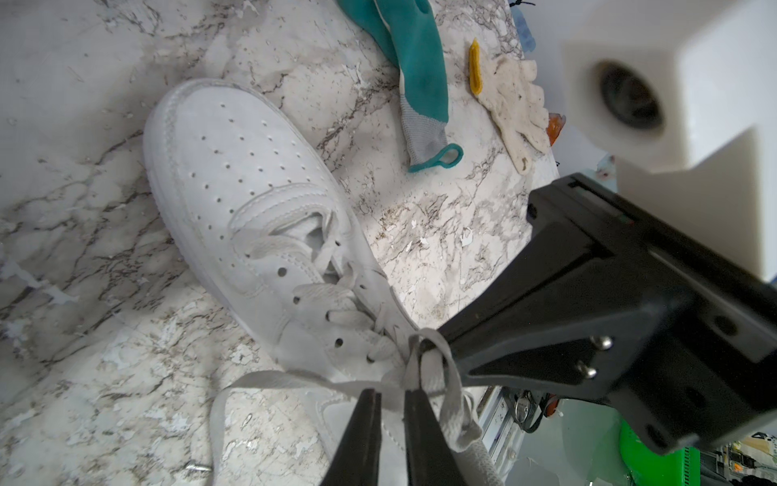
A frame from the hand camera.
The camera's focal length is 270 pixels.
**Can you tell whether the cream glove at pixel (x=513, y=101) is farther from the camera or closer to it than the teal glove at pixel (x=419, y=64)?**
farther

**As seen in this image, should the gripper go up or down to move away from the teal glove at pixel (x=419, y=64)?**
down

**right or left: which way should the cream glove at pixel (x=513, y=101) be moved, in this photo, to come into line with the gripper?**
left

